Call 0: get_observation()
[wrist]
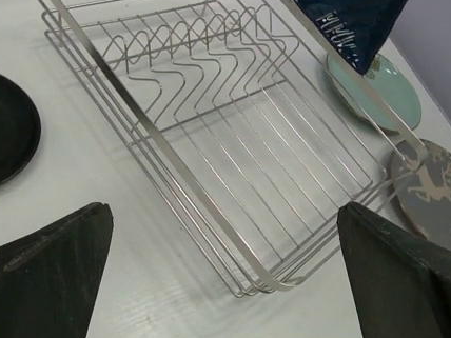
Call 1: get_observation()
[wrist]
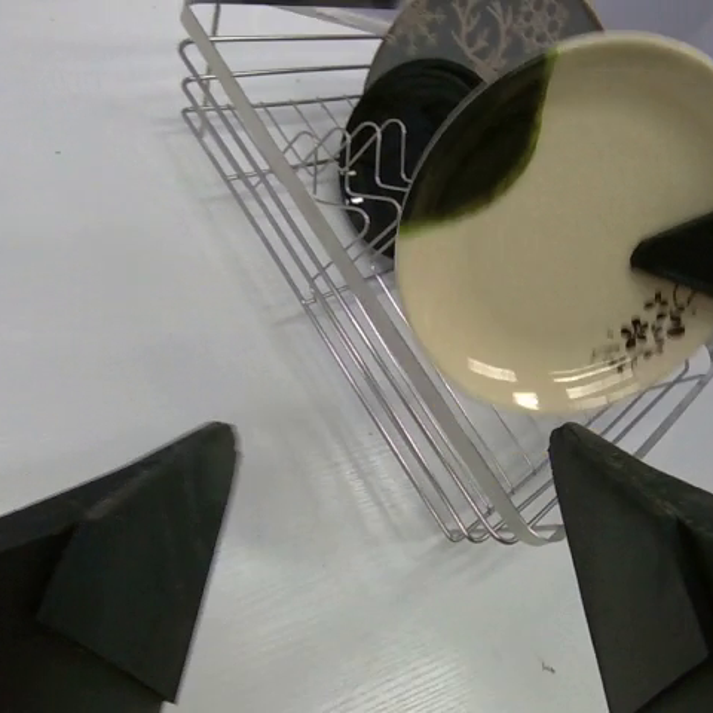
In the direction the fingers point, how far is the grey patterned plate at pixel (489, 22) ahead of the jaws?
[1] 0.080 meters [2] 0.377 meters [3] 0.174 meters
[2] 0.377 meters
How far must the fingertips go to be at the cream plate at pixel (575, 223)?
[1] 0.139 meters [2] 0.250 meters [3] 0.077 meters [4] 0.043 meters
[1] 0.139 meters
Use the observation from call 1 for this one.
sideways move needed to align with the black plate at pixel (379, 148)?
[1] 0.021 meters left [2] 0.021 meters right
[1] 0.021 meters left
